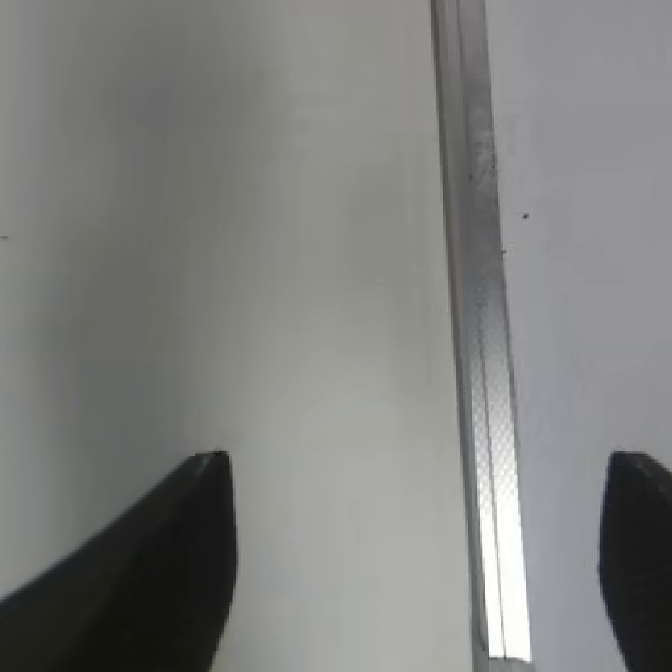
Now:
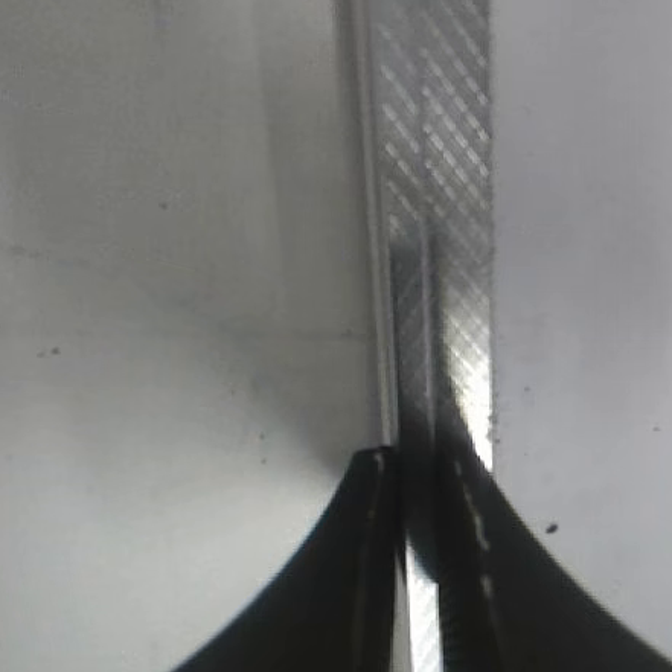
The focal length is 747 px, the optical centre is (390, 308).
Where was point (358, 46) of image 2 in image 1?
[435, 25]
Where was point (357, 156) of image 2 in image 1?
[434, 63]
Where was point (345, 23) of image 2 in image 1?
[430, 18]
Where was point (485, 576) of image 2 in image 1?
on the gripper
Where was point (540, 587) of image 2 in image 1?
on the gripper
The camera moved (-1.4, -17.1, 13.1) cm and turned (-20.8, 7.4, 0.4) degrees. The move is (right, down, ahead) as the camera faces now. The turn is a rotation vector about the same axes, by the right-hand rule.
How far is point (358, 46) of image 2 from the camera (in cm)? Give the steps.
Same point in image 1: (435, 25)
Lens distortion: small
With the camera's turn undone = (435, 25) rotated by (20.8, -7.4, -0.4) degrees = (333, -355)
Parallax in y = -355 - 46 = -401 px
Pixels from centre = -355 - 308 = -663 px
Depth = (focal length · move down - pixels from centre · move ahead) / parallax = (747 · (-17.1) - (-663) · 13.1) / (-401) = (-12773.7 - (-8685.3)) / (-401) = -4088.4 / (-401) = 10.2 cm
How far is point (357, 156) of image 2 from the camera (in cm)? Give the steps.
Same point in image 1: (434, 63)
Lens distortion: small
With the camera's turn undone = (434, 63) rotated by (20.8, -7.4, -0.4) degrees = (332, -297)
Parallax in y = -297 - 156 = -453 px
Pixels from centre = -297 - 308 = -605 px
Depth = (focal length · move down - pixels from centre · move ahead) / parallax = (747 · (-17.1) - (-605) · 13.1) / (-453) = (-12773.7 - (-7925.5)) / (-453) = -4848.2 / (-453) = 10.7 cm
